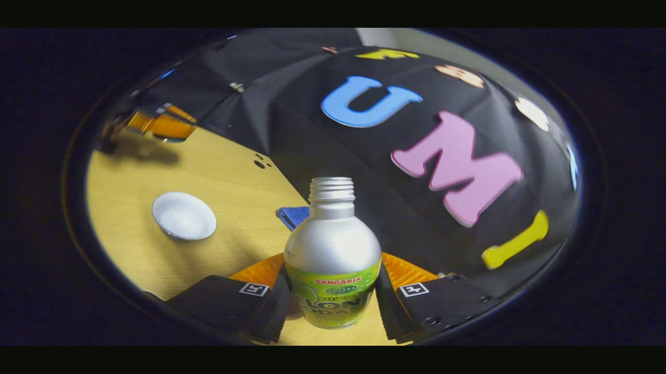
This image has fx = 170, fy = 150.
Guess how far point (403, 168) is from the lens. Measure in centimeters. 45.6
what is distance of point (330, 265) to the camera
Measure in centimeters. 8.3
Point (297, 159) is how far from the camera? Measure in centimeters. 58.6
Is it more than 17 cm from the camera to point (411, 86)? Yes.
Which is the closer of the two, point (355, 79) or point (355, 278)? point (355, 278)
